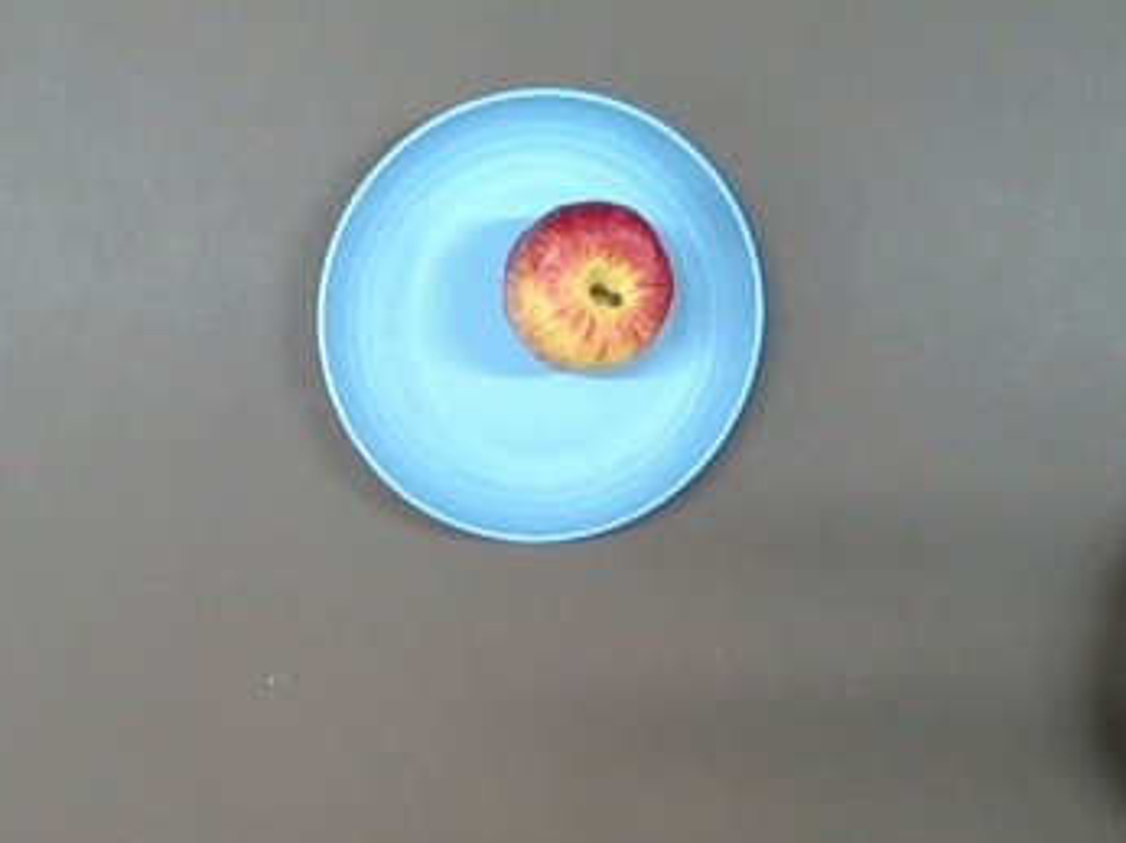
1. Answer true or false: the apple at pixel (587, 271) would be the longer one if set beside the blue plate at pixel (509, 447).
false
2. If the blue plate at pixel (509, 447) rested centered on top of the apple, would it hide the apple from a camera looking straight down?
yes
